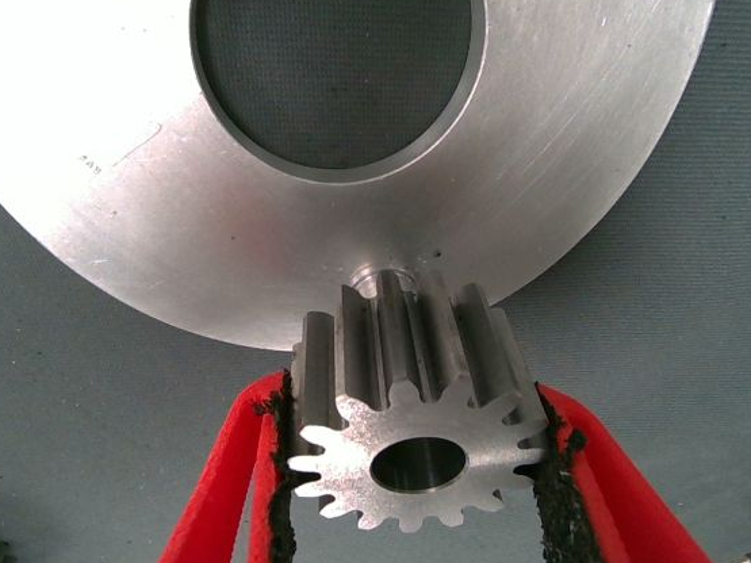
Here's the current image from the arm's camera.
To push the disc at pixel (60,73) off the farther of the photo's left and right edges, which side of it do I poke, left or right?
left
If you trim the photo inward from its right edge, which gets cut off first, the disc at pixel (60,73) or the bright silver planetary gear at pixel (421,416)?
the bright silver planetary gear
If a scanner read this picture from top to bottom, which of the bright silver planetary gear at pixel (421,416) or the disc at pixel (60,73) would get scanned first?
the disc
